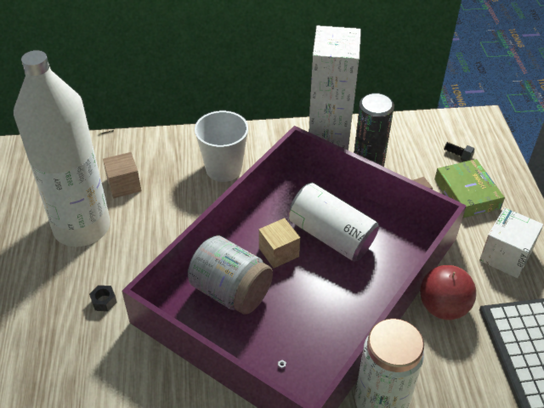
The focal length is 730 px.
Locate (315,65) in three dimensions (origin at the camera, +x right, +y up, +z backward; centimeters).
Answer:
(6.5, 20.6, -108.0)

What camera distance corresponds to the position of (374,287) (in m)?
1.036

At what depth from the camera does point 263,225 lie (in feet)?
3.654

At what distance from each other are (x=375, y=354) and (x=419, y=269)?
0.655 feet

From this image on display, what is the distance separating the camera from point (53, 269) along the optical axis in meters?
1.058

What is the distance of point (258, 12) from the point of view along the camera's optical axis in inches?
57.88

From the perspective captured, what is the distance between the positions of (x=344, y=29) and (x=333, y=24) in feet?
1.350

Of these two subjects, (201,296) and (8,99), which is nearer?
(201,296)

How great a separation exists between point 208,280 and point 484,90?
7.018 ft

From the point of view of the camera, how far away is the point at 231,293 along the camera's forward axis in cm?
95.6

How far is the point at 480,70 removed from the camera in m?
2.915

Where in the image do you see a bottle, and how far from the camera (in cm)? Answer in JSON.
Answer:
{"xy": [60, 154], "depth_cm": 95.1}

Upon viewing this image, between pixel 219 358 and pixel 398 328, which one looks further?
pixel 219 358

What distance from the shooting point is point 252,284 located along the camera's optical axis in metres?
0.955

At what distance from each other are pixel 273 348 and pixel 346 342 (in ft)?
0.323

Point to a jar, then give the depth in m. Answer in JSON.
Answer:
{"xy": [229, 274], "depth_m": 0.957}

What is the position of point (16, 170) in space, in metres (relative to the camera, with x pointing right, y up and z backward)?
(-0.421, 0.055, -1.196)

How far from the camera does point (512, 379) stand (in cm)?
92.6

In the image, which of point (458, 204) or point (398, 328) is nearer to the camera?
point (398, 328)
